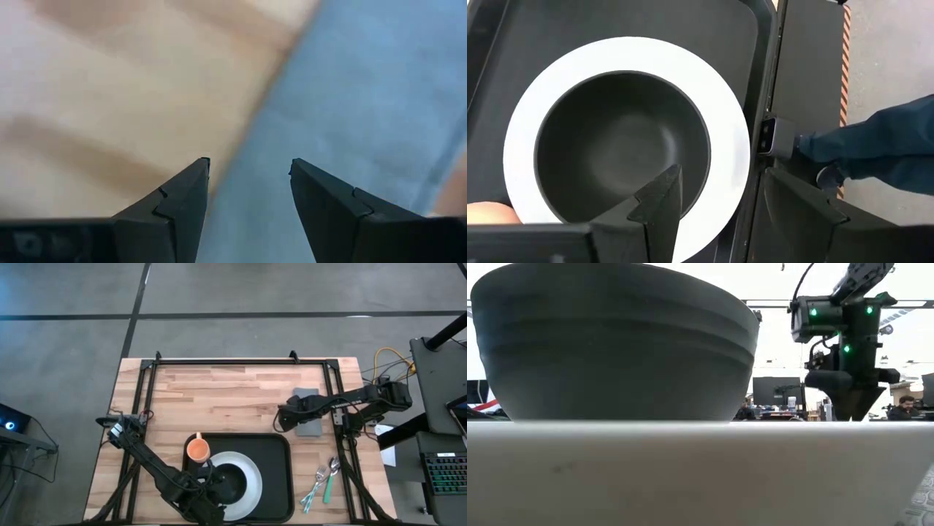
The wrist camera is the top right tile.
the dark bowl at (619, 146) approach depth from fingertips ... 5.9 inches
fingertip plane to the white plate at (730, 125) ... 6.9 inches
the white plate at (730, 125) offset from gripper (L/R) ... right by 0.9 inches
